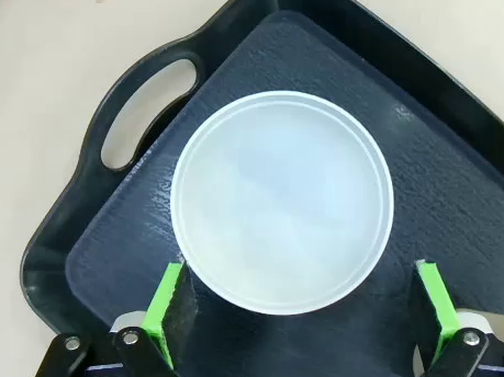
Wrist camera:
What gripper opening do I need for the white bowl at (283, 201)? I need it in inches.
4.5 inches.
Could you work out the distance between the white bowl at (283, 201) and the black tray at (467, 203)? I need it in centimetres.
13.4 centimetres.
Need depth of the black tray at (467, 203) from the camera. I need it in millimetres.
268 millimetres.
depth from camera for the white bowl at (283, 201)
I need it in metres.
0.242 metres.
